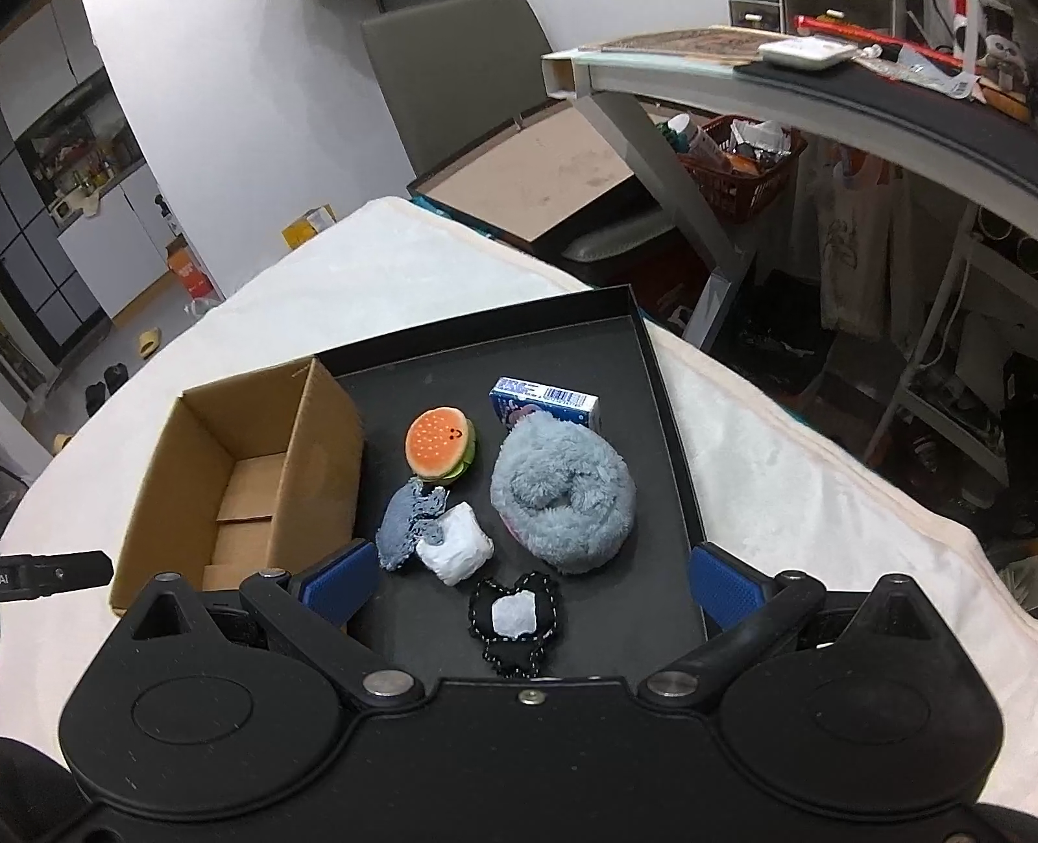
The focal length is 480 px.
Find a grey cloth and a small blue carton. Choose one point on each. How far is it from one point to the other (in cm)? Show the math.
Grey cloth: pixel (406, 522), depth ≈ 30.7 cm
Small blue carton: pixel (544, 401), depth ≈ 31.4 cm
Difference in the image plane ≈ 12.1 cm
Depth difference = 31.4 - 30.7 = 0.7 cm
Straight-line distance = √(difference in the image plane² + depth difference²) = √(12.1² + 0.7²) = 12.1 cm
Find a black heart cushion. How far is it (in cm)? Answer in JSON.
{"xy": [518, 617], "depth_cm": 26.7}
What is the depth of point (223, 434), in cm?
36.8
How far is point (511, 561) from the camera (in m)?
0.31
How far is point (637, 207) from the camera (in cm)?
57.7
